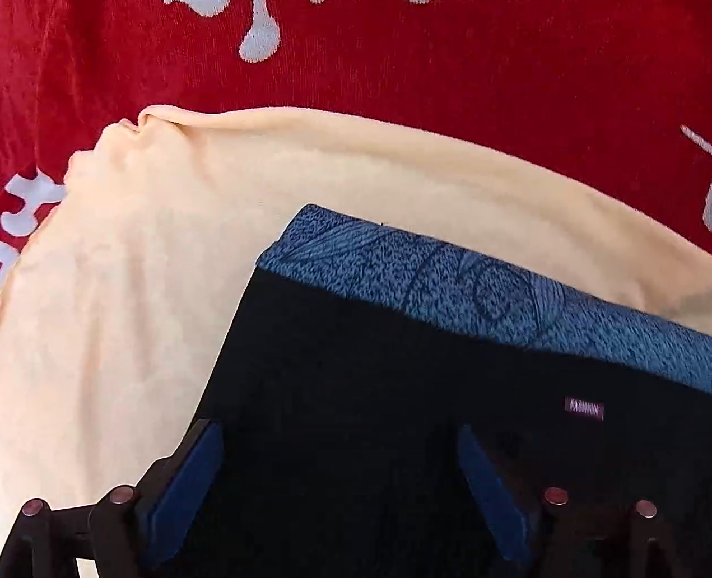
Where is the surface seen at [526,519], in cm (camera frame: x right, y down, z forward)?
(3.9, 5.0, 5.8)

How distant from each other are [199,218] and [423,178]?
12.5 centimetres

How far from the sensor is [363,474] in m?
0.11

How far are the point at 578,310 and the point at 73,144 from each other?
0.34 meters

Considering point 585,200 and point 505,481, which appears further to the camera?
point 585,200

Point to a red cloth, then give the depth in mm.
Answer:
(447, 72), 130 mm

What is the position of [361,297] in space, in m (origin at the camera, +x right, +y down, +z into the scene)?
(0.002, 0.004, 0.145)

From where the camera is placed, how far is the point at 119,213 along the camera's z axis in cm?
18.5

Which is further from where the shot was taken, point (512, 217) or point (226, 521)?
point (512, 217)

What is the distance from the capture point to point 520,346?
5.15 inches

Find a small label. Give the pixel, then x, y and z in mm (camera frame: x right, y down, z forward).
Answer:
(583, 409), at (95, 46, 115)

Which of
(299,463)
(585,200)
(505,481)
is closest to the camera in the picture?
(505,481)

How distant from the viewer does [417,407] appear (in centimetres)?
12.0

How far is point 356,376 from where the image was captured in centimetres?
12.7

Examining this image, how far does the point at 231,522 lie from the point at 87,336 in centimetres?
13.8

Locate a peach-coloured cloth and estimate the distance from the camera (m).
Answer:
[122,296], 0.164 m

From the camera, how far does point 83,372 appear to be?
14.5 centimetres

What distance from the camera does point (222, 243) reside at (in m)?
0.17

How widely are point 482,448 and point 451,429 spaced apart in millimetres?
26

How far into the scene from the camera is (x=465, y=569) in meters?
0.08

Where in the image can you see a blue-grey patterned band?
(475, 290)
